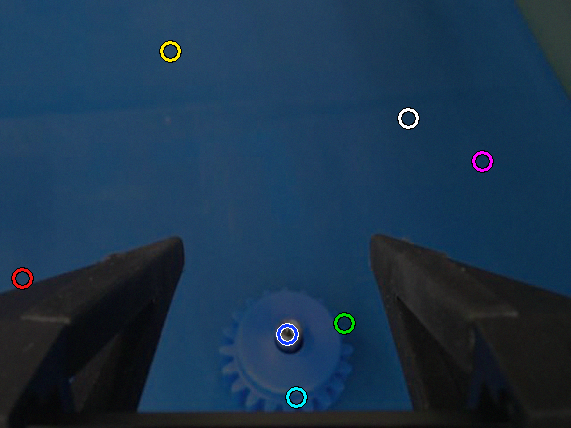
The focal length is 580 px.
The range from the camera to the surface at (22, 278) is 316 mm.
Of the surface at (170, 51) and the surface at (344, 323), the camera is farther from the surface at (170, 51).
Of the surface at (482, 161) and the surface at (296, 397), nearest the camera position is the surface at (296, 397).
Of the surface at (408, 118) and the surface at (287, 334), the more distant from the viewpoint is the surface at (408, 118).
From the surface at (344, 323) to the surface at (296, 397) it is 69 mm.
